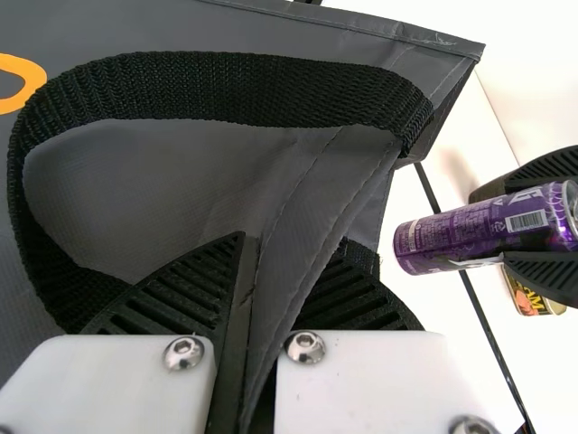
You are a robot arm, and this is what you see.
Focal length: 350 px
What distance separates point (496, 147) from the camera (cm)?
about 69.4 cm
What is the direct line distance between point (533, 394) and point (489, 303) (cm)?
about 14.5 cm
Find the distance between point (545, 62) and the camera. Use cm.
about 64.5 cm
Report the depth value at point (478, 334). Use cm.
about 50.7 cm
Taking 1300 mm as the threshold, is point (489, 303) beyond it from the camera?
no
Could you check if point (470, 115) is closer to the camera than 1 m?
yes
